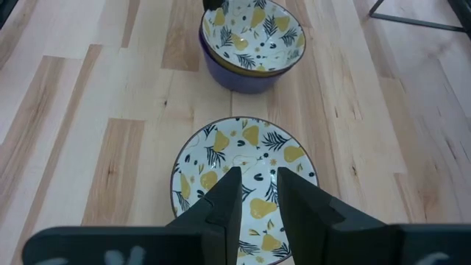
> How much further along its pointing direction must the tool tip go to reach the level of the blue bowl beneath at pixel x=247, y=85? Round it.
Approximately 18 centimetres
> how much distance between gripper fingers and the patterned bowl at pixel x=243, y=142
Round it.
Approximately 12 centimetres
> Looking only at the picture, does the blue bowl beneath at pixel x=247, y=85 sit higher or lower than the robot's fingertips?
Higher
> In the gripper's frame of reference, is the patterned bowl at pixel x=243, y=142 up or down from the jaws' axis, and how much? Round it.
Down: 3 centimetres
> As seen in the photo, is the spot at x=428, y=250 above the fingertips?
No
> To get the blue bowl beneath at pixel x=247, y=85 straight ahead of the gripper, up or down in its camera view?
Up
